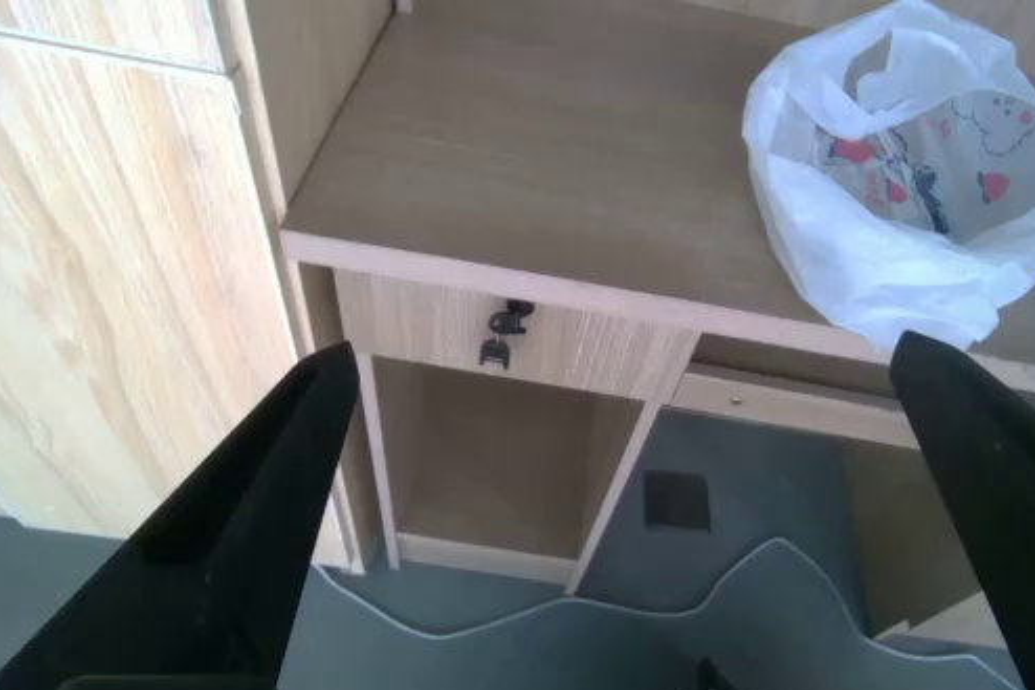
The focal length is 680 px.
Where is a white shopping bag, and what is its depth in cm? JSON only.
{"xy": [918, 160], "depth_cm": 63.9}
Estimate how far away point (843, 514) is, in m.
1.232
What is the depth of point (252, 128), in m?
0.430
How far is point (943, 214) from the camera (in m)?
0.605
